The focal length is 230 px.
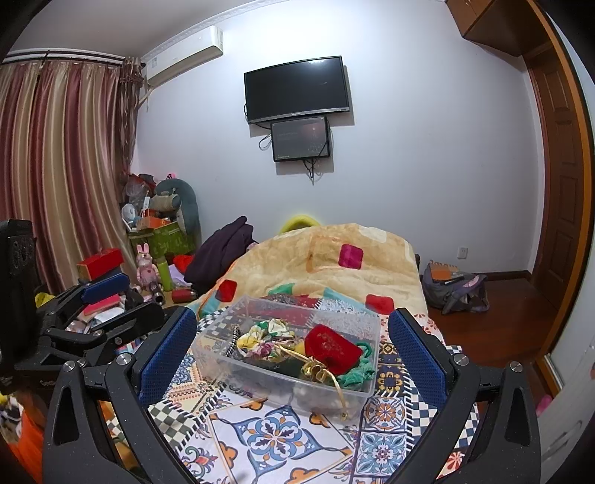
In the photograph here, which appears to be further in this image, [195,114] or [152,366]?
[195,114]

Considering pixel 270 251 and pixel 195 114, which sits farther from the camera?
pixel 195 114

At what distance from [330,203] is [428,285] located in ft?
2.947

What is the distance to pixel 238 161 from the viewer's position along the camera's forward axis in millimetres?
1680

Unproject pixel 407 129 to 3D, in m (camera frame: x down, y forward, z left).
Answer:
(-0.806, 1.283, -0.803)

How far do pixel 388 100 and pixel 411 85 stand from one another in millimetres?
239

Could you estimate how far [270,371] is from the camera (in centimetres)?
25.5

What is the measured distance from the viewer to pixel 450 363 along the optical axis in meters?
0.062

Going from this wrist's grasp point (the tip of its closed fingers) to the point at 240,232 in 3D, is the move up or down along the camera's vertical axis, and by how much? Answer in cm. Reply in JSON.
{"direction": "up", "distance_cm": 10.9}

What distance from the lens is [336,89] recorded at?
125.2cm

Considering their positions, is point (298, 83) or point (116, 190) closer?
point (298, 83)

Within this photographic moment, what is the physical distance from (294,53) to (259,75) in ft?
1.092

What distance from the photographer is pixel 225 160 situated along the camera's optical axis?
169.8cm

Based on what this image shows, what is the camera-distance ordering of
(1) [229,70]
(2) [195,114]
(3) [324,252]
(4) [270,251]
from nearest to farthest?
(3) [324,252]
(4) [270,251]
(1) [229,70]
(2) [195,114]

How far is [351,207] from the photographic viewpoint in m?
1.585

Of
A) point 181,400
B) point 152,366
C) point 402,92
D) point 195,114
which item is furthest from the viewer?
point 195,114

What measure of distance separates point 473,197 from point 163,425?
6.507ft

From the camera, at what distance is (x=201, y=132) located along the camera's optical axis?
1663mm

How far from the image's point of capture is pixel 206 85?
1508 millimetres

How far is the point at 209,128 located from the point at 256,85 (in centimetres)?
54.2

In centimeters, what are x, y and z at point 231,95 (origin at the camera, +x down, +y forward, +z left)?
(-120.5, 149.9, 46.9)

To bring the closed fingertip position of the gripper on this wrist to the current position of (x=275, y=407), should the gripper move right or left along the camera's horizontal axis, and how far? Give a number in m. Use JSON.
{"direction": "left", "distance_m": 0.023}

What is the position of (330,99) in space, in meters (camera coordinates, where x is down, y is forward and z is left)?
(-0.974, 1.289, -0.263)

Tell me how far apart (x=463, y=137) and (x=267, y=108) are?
1445 millimetres

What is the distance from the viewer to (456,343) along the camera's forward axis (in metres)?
0.960

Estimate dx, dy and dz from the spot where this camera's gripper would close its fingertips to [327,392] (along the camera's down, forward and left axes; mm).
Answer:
(134, 100, -42)

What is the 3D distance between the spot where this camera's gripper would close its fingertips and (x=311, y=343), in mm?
173
